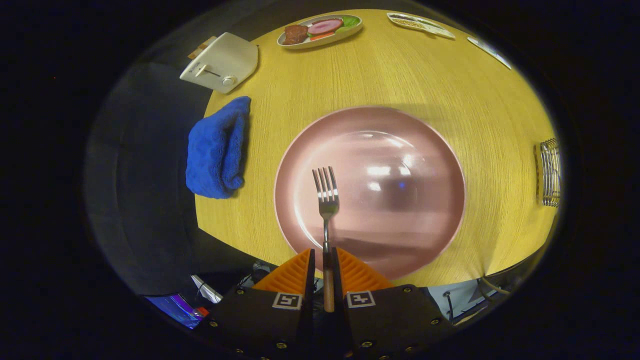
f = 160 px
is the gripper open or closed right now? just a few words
mostly closed, gripping something
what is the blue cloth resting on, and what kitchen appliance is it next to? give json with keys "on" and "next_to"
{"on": "wooden table", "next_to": "white toaster"}
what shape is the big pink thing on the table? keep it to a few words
round
Based on this photo, what's the distance between the pink plate at pixel (429, 149) and the spot at pixel (326, 200)?
0.121 metres.
